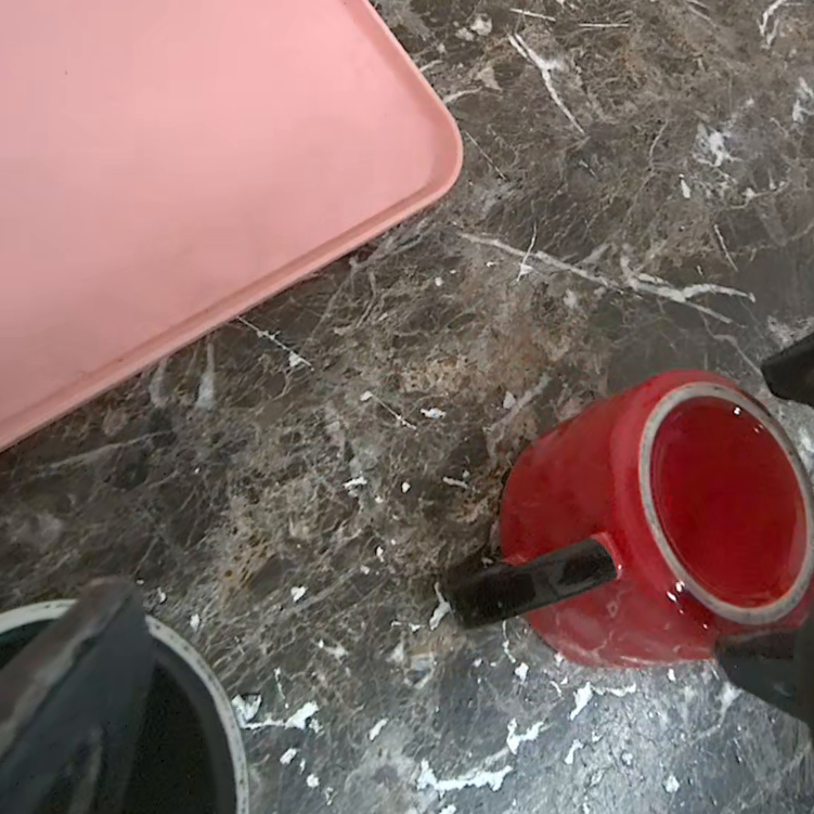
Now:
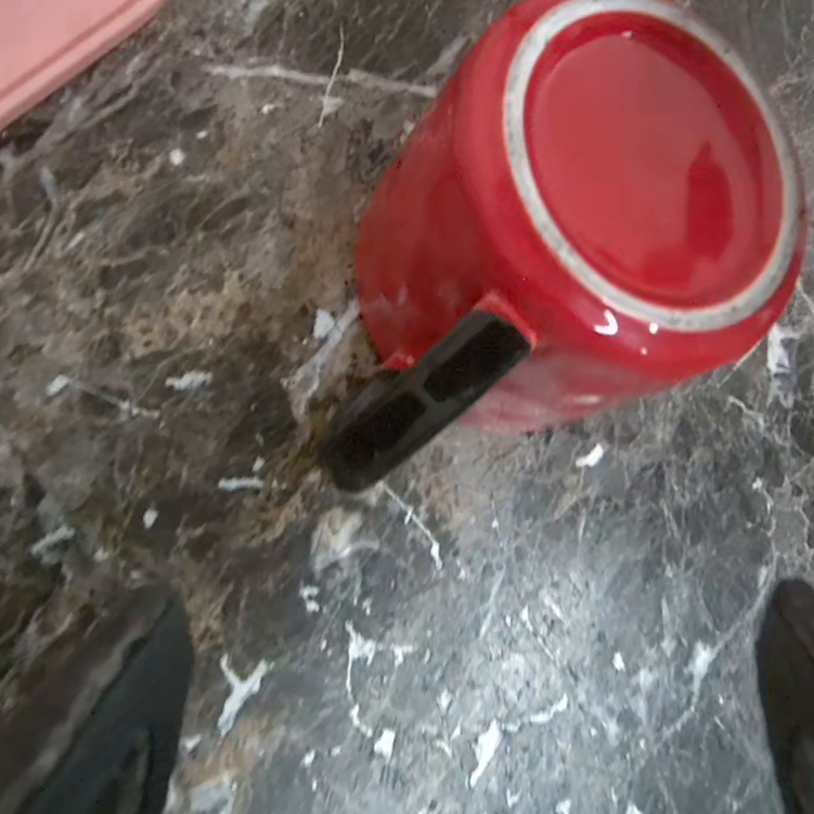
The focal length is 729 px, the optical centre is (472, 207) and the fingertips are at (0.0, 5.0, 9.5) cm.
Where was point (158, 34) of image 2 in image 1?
[436, 209]
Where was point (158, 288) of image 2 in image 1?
[422, 355]
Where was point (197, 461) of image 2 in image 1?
[433, 461]
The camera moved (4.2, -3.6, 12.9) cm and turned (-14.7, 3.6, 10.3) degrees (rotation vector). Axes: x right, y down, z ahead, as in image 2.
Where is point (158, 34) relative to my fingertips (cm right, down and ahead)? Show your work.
Match in image 1: (436, 209)
Lens distortion: small
Corrected for the turn = (436, 209) rotated by (14.7, -3.6, -10.3) degrees = (372, 29)
Disparity in x = 372 - 158 = 214 px
Pixels from centre = 372 - 472 = -100 px
Depth = (focal length * move right - pixels from centre * move ahead) / disparity = (729 * 4.2 - (-100) * 12.9) / 214 = (3061.8 - (-1290)) / 214 = 4351.8 / 214 = 20.3 cm
Right of the camera: about -8.7 cm
Down from the camera: about -4.5 cm
From the fingertips = (right, down, depth) - fingertips = (-8.7, -4.5, 20.3) - (0.0, 5.0, 9.5) = (-8.7, -9.5, 10.8) cm
Between the fingers? no
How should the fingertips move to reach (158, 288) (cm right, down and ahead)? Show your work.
Match in image 1: (422, 355)
Lens distortion: small
Corrected for the turn = (422, 355) rotated by (14.7, -3.6, -10.3) degrees = (387, 178)
Disparity in x = 387 - 158 = 229 px
Pixels from centre = 387 - 472 = -85 px
Depth = (focal length * move right - pixels from centre * move ahead) / disparity = (729 * 4.2 - (-85) * 12.9) / 229 = (3061.8 - (-1096.5)) / 229 = 4158.3 / 229 = 18.2 cm
Right of the camera = (x - centre x) * depth / focal length = (158 - 472) * 18.2 / 729 = -7.8 cm
Down from the camera = (y - centre y) * depth / focal length = (288 - 207) * 18.2 / 729 = 2.0 cm
From the fingertips = (right, down, depth) - fingertips = (-7.8, 2.0, 18.2) - (0.0, 5.0, 9.5) = (-7.8, -3.0, 8.7) cm
Between the fingers? no
